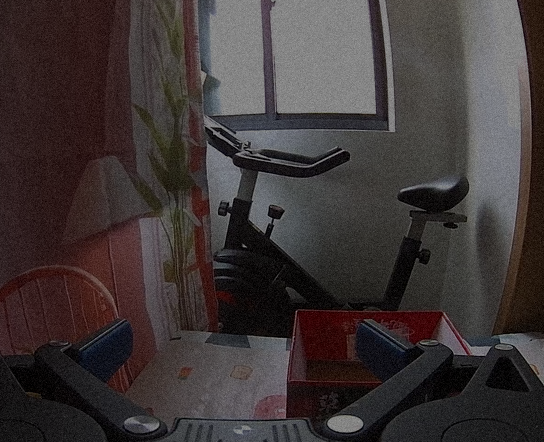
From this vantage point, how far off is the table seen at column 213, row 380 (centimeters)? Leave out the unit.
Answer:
62.3
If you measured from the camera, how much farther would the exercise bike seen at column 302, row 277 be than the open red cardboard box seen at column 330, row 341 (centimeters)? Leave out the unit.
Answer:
51.1
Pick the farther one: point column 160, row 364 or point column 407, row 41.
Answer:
point column 407, row 41
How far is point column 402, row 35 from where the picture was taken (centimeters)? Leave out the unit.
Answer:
118.4
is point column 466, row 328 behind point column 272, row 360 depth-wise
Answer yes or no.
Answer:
Yes.
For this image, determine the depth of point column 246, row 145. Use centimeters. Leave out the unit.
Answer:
114.9
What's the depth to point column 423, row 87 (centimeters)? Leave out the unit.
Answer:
121.5
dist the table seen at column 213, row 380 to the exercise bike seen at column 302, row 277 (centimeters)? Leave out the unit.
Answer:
59.5
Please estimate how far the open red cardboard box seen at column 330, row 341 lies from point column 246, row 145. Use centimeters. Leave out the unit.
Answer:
72.7
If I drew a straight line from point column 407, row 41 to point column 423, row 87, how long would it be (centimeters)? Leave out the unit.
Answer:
19.9
